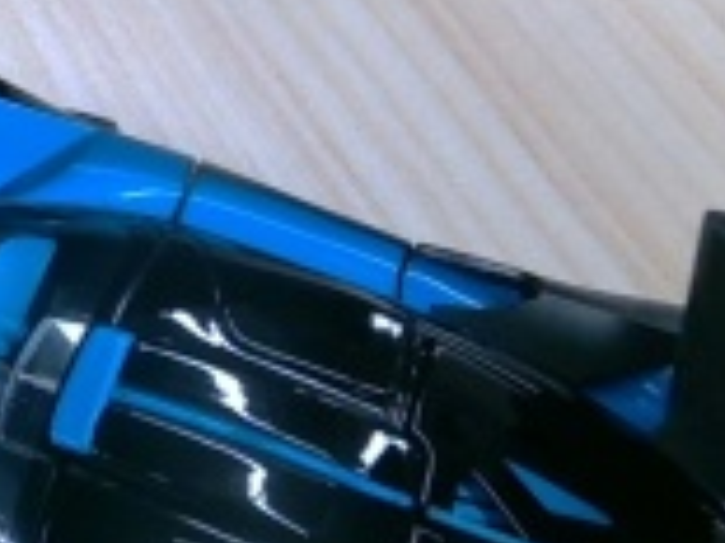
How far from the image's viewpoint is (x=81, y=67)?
139 millimetres

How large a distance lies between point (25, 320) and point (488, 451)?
0.129 feet

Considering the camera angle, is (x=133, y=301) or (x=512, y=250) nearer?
(x=133, y=301)

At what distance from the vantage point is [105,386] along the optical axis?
8.1 centimetres

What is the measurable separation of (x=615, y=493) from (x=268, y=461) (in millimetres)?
27

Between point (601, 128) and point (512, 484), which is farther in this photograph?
point (601, 128)

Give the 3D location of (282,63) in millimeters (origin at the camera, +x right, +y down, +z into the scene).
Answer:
(-11, -30, 146)

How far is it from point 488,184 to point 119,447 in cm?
7.9

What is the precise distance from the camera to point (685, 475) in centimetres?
9.1

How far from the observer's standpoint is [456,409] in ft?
0.288

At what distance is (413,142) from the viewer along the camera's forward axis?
0.145 meters

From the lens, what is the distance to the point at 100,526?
77mm

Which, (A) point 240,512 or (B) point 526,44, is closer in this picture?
(A) point 240,512

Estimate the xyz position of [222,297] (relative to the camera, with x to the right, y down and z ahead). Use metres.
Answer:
(-0.012, 0.002, 0.089)

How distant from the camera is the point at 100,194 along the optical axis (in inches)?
4.04

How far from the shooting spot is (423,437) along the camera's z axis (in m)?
0.086

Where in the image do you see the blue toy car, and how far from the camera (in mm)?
(114, 461), 78 mm
